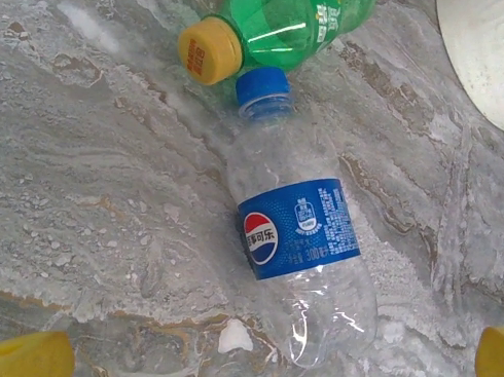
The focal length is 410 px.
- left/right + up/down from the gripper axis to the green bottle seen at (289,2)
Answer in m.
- 0.009m right, 0.075m up
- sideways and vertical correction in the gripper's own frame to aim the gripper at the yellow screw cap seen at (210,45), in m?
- 0.030m left, 0.056m up
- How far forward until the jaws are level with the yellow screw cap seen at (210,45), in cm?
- 13.7cm
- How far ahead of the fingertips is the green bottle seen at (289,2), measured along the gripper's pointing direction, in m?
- 0.166m
